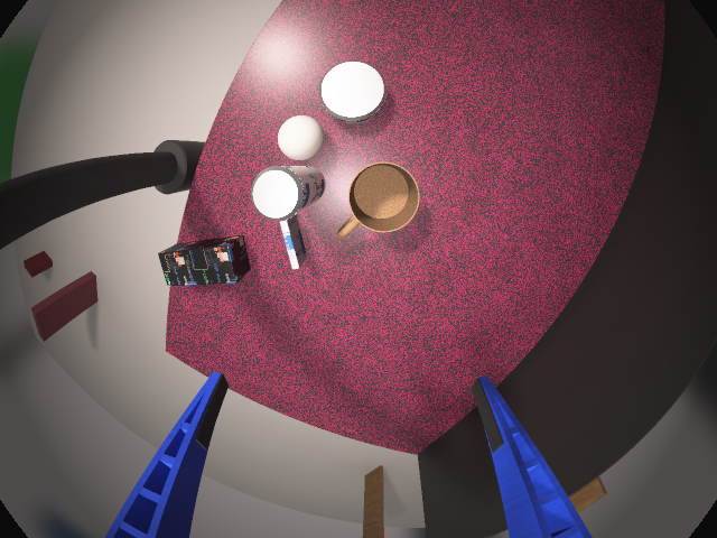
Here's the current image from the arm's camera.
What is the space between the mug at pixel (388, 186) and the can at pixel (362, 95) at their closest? around 0.059 m
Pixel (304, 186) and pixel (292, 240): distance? around 0.116 m
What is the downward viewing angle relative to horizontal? around 68°
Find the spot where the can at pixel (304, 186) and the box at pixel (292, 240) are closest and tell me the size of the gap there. around 0.019 m
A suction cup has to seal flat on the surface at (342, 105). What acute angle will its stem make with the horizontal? around 90°
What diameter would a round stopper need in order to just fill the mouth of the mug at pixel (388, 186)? around 0.077 m
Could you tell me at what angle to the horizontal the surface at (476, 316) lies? around 0°
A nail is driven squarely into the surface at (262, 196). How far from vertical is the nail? around 0°
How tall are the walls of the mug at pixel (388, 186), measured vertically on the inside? around 0.069 m
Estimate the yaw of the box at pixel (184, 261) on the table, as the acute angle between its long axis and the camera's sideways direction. around 4°
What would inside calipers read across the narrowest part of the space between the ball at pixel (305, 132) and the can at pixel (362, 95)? around 0.018 m
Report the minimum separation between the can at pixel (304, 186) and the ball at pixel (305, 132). around 0.007 m
